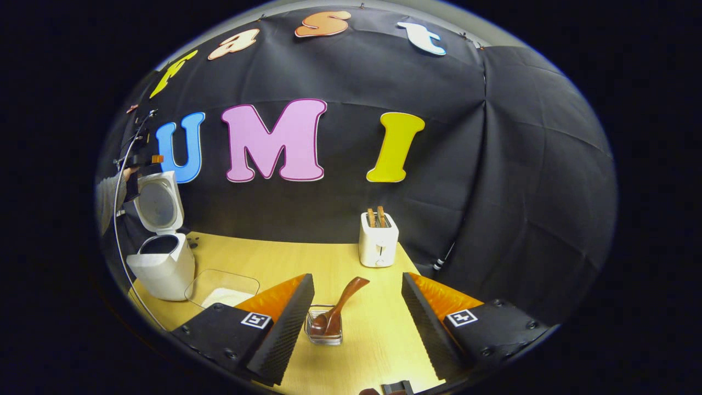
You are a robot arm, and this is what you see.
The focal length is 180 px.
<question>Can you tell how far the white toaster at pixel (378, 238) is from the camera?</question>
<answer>The distance between the lens and the white toaster at pixel (378, 238) is 54.9cm.</answer>
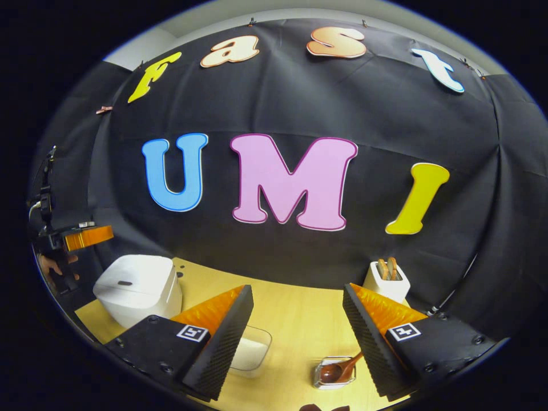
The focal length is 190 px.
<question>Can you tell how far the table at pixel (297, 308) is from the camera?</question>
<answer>The distance between the lens and the table at pixel (297, 308) is 55.4cm.</answer>
